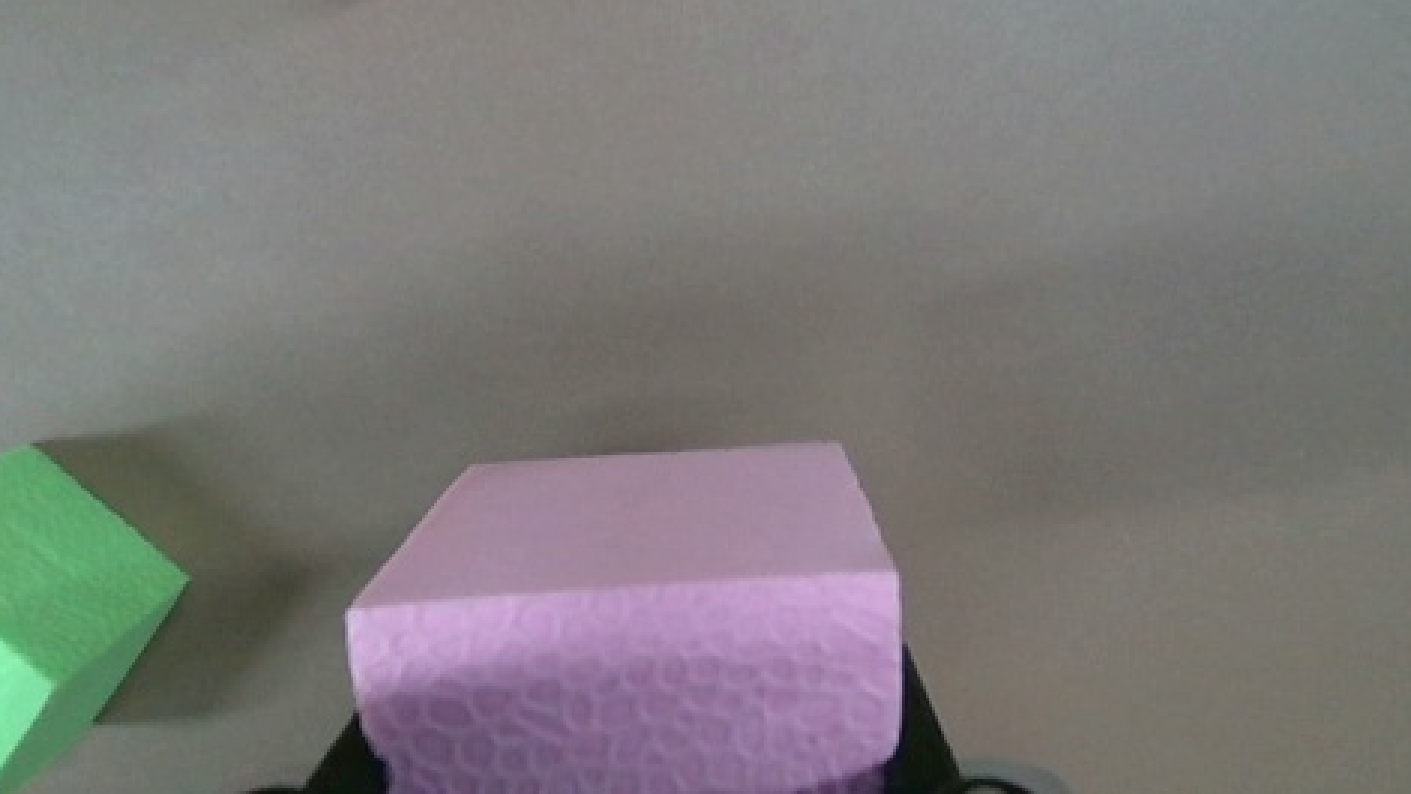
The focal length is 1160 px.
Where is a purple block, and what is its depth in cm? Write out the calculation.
Pixel: (627, 657)
Edge pixels: (361, 715), (897, 710)
Apparent span = sqrt((897 - 361)**2 + (715 - 710)**2) = 536 px
Physical span ~ 5.9 cm
Distance from the camera = focal length * physical span / apparent span = 1160 * 5.9 / 536 = 12.8 cm
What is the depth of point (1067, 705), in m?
0.302
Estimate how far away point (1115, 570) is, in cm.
29.5
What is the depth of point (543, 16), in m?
0.289
